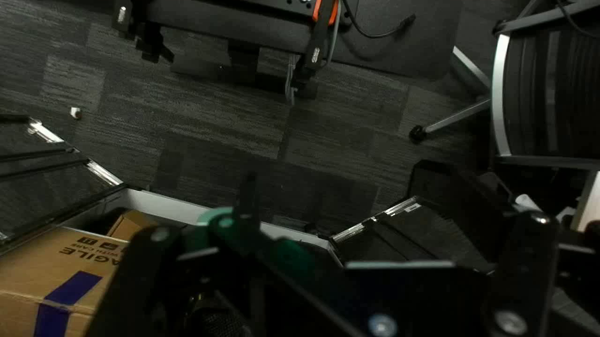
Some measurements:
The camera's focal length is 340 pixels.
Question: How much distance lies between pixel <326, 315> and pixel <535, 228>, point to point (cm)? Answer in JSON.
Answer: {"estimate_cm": 7.8}

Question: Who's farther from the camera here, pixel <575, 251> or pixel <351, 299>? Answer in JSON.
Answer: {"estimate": "pixel <575, 251>"}

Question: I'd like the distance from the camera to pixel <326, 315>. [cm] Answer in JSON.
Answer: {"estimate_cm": 7.2}

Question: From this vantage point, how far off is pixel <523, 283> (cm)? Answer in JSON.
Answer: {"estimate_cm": 7.8}

